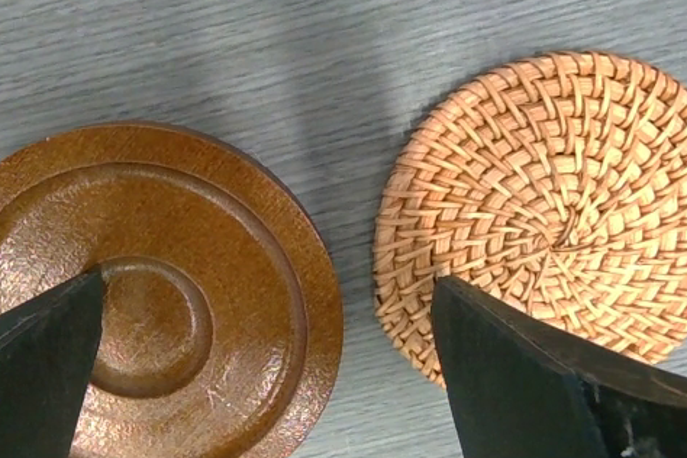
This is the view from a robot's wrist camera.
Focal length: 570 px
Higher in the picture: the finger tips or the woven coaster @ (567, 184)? The woven coaster @ (567, 184)
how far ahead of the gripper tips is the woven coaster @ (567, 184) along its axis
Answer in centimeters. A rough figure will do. About 2 cm
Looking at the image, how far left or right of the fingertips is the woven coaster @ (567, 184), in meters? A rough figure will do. Right 0.08 m
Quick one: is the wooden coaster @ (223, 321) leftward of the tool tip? Yep
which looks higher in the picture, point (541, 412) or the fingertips The fingertips
